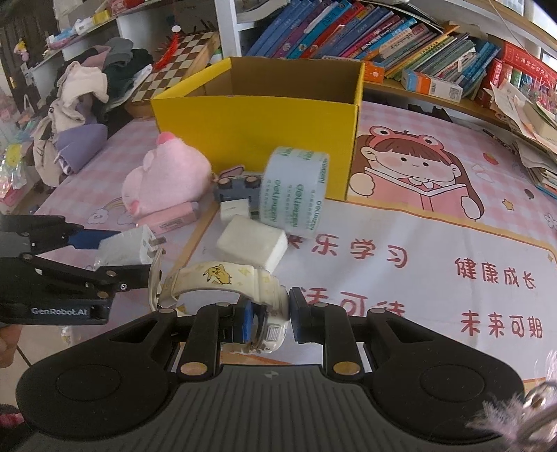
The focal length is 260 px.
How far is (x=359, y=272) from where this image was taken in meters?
0.230

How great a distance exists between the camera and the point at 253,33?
53.6 centimetres

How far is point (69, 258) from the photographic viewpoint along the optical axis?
26.6 cm

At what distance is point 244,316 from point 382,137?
398mm

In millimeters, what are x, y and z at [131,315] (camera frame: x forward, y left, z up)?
(215, 131, -81)

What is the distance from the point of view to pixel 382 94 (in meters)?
0.510

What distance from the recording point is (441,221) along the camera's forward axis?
10.27 inches

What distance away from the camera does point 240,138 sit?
0.270m

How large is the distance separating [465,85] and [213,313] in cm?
71.5

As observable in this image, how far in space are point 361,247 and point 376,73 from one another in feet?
1.482

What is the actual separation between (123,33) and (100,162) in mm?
543

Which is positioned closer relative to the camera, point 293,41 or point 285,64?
point 285,64

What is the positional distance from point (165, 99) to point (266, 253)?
0.211 meters

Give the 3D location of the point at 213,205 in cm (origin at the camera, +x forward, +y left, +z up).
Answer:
(30.2, 6.5, 3.1)

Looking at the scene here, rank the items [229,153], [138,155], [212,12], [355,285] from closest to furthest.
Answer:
1. [355,285]
2. [229,153]
3. [138,155]
4. [212,12]

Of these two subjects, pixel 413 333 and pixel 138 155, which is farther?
pixel 138 155

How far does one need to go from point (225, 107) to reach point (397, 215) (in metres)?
0.223

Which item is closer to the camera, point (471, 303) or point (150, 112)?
point (471, 303)

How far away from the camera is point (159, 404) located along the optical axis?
4.0cm

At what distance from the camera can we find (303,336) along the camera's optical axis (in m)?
0.098

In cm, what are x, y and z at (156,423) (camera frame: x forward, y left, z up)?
(3.5, 2.1, -3.6)

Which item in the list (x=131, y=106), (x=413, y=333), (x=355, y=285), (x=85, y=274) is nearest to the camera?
(x=413, y=333)

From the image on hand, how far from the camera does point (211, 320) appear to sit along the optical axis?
8.6 centimetres
